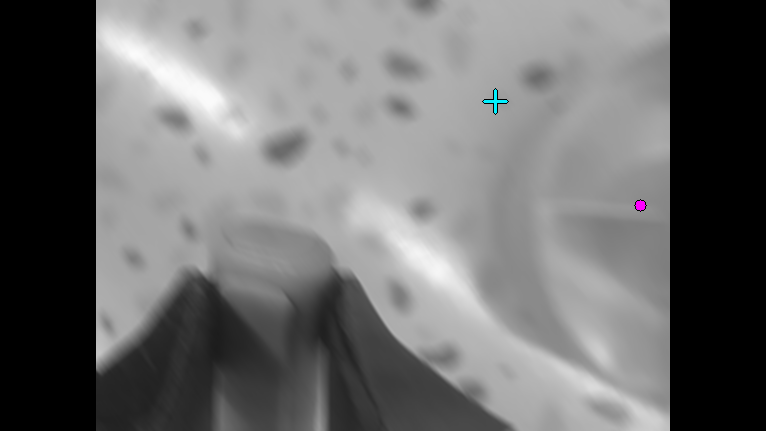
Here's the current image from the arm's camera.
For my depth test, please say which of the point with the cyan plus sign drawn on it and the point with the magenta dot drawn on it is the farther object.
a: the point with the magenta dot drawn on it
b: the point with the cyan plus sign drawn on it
b
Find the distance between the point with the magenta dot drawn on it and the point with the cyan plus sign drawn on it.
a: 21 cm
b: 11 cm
b
